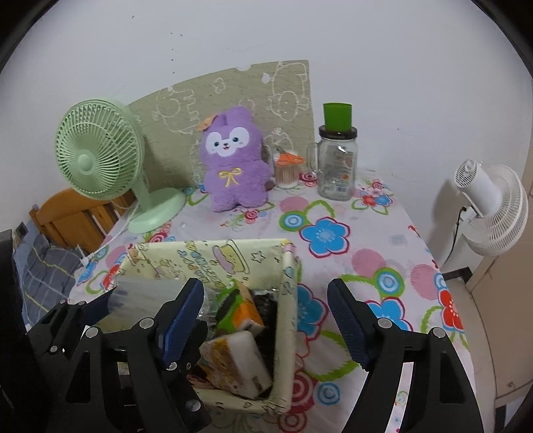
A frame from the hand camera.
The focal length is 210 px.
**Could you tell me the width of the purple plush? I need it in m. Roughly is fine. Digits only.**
0.12

